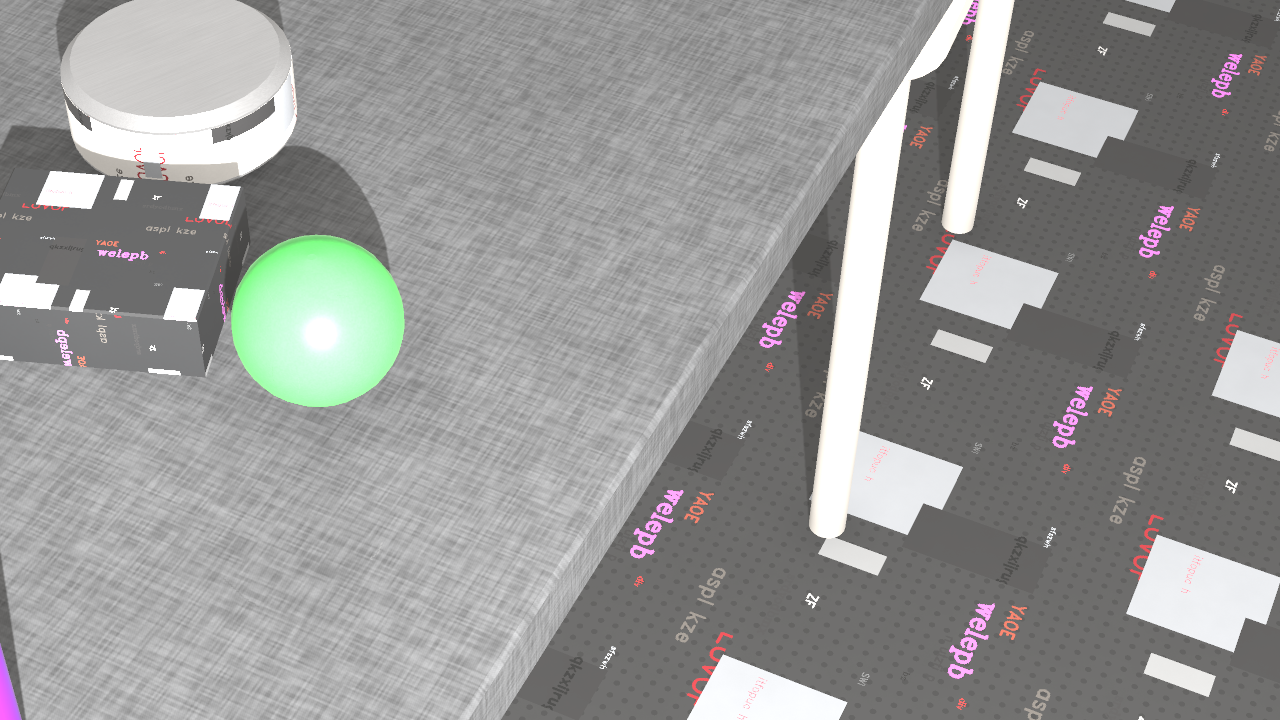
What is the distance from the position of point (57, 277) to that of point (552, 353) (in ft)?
0.55

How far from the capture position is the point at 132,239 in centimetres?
75.0

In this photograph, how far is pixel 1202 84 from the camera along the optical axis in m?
2.08

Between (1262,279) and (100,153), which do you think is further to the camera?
(1262,279)

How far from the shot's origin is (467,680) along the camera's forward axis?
2.152ft

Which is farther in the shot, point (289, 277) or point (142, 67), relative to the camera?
point (142, 67)

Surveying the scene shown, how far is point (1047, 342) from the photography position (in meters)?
1.82

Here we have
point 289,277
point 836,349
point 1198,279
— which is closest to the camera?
point 289,277

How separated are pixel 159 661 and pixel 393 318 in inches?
5.28

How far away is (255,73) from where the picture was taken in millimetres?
806

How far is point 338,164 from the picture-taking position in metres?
0.82

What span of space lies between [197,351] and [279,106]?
0.12 metres

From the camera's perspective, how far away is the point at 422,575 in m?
0.68

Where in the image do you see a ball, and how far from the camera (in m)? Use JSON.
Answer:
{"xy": [317, 320], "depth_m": 0.695}

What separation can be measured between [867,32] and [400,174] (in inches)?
8.16

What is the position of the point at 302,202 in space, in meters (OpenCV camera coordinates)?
(-0.125, -0.058, 0.809)

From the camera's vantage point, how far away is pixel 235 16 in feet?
2.73

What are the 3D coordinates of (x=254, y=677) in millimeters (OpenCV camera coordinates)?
(-115, 95, 654)
